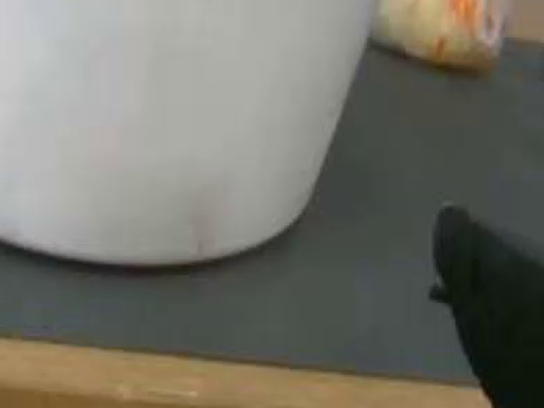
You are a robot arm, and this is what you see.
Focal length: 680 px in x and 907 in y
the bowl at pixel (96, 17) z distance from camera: 17 cm
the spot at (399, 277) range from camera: 26 cm
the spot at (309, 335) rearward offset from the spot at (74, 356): 4 cm
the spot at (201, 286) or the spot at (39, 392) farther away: The spot at (201, 286)
